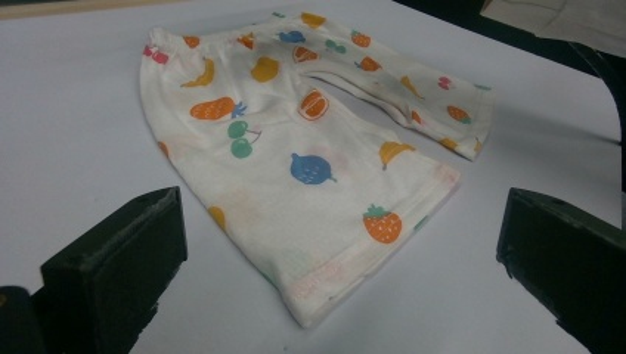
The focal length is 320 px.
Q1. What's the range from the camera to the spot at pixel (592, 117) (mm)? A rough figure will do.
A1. 365 millimeters.

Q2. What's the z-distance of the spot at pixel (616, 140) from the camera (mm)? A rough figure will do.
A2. 333 millimeters.

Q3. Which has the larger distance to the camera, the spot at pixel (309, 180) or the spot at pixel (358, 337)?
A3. The spot at pixel (309, 180).

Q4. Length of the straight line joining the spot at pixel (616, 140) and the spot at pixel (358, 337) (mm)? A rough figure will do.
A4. 372 millimeters.

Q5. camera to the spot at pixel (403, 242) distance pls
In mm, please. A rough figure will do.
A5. 185 millimeters.

